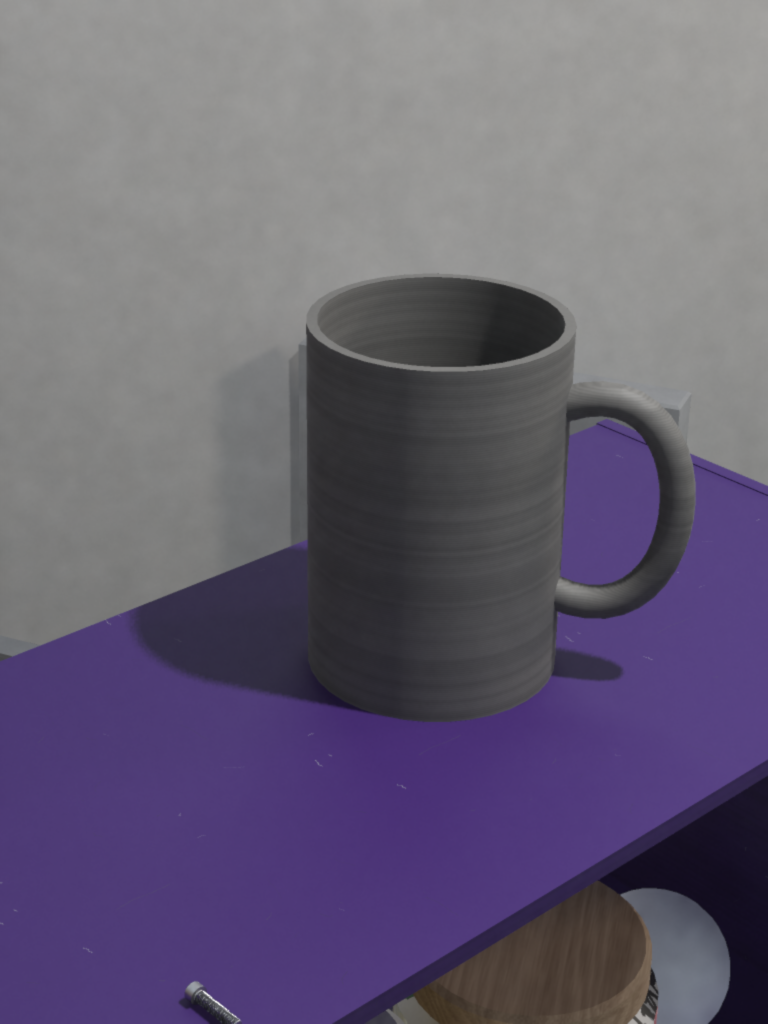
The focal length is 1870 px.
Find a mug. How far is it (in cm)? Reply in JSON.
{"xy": [457, 493], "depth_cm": 49.7}
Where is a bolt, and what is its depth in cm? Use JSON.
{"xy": [209, 1003], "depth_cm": 42.0}
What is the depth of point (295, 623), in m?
0.58
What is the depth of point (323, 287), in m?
2.65
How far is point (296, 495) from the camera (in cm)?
279.1
